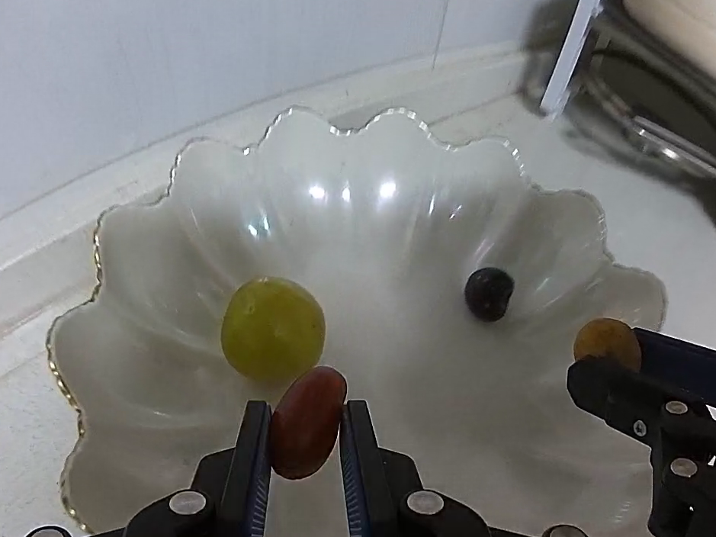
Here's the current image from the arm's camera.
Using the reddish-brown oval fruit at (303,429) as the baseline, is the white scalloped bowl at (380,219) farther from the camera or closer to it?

farther

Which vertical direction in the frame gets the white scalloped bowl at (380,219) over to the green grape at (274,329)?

down

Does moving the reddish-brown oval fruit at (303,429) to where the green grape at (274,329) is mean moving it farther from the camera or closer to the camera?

farther

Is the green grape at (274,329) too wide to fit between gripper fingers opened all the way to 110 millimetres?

nope

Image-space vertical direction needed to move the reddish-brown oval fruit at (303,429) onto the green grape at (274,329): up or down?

up

